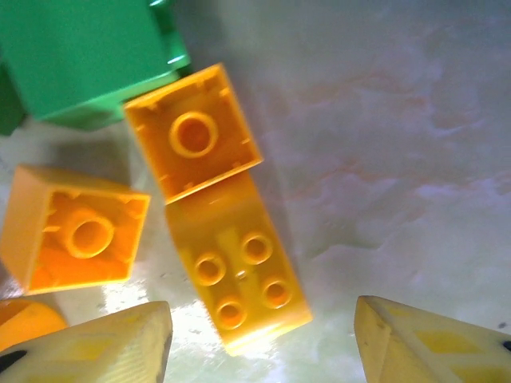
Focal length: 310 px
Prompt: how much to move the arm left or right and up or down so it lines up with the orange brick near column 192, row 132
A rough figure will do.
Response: Left 2cm / up 5cm

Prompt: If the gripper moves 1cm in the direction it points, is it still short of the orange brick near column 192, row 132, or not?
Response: Yes

